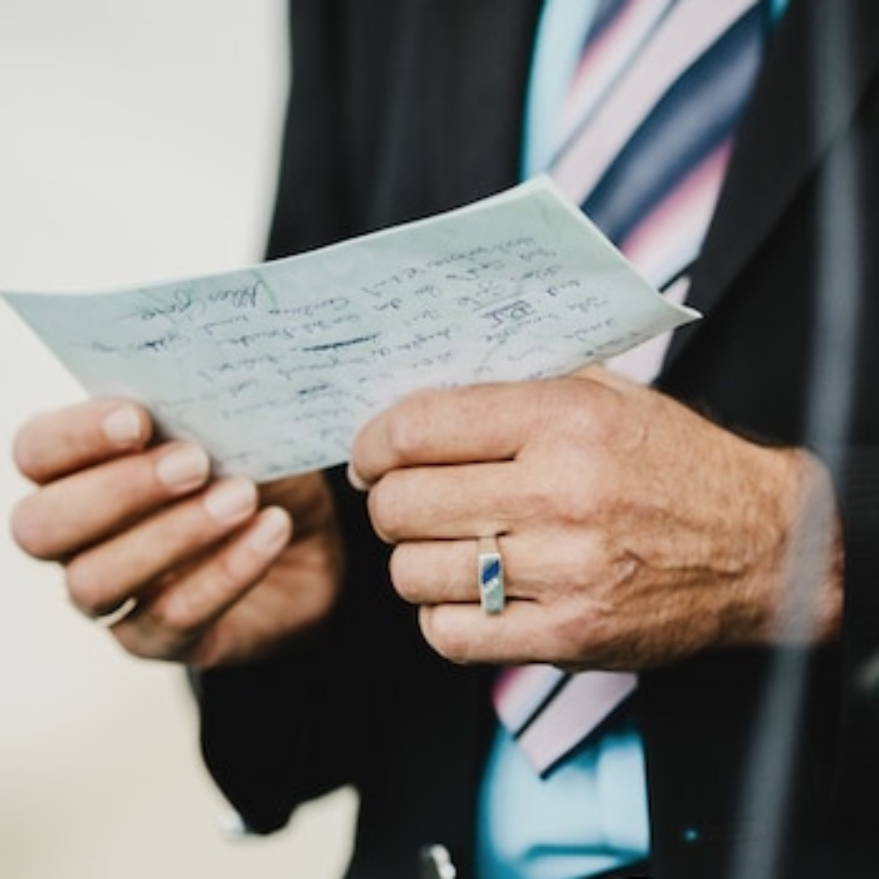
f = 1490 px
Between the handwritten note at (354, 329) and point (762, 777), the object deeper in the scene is point (762, 777).
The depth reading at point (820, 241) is fifteen inches.
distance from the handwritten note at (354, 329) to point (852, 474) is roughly five inches
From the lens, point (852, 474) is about thirteen inches away.
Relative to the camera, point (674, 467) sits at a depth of thirteen inches.
